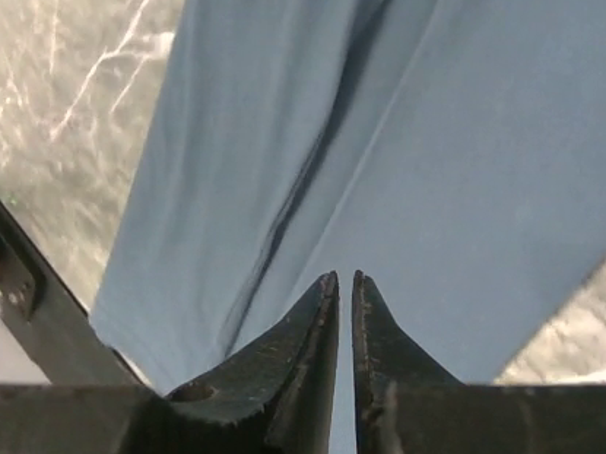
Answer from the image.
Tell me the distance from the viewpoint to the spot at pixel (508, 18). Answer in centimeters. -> 21.5 cm
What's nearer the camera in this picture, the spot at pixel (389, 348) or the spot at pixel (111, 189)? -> The spot at pixel (389, 348)
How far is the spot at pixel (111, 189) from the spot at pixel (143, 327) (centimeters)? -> 10.9 cm
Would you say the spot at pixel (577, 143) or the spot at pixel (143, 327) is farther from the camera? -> The spot at pixel (143, 327)
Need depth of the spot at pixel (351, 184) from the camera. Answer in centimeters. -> 28.7 cm
